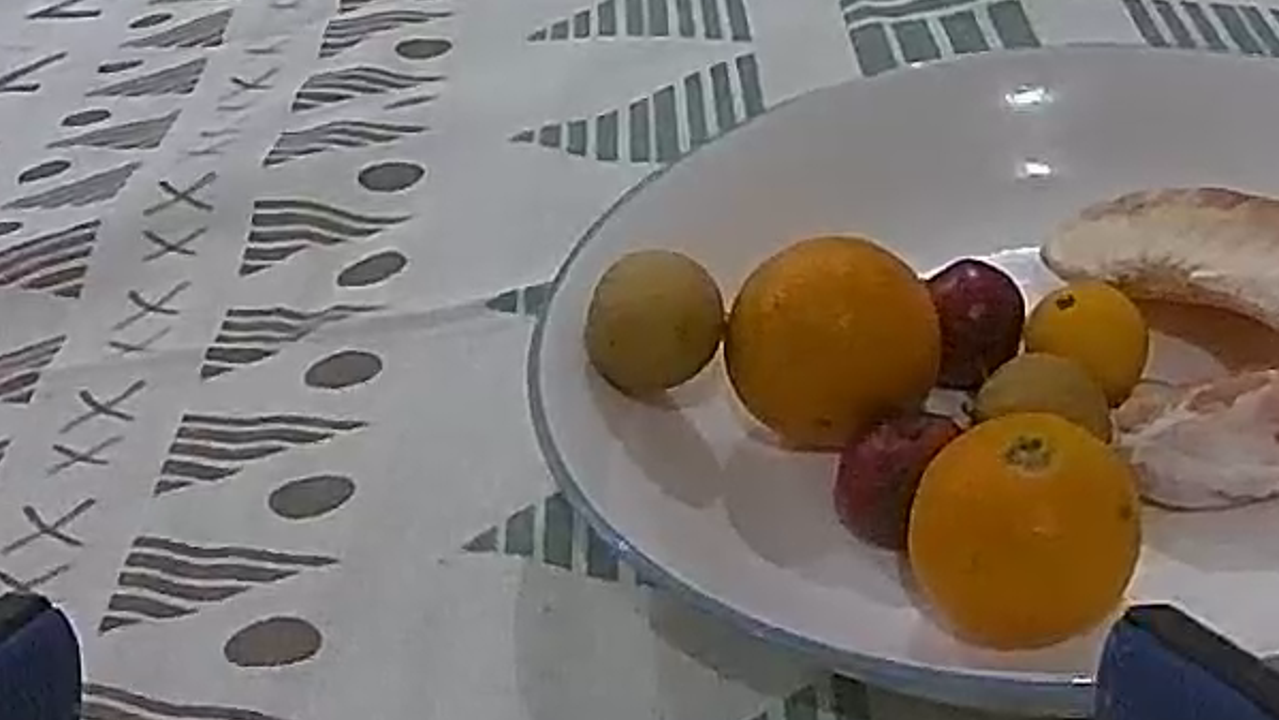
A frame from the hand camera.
To centre the white plate near (x=968, y=157) in the frame, would a right or left pan of the camera help?
A: right
B: left
A
Which edge of the photo, left or right, is the white plate near (x=968, y=157) farther from?
A: right
B: left
B
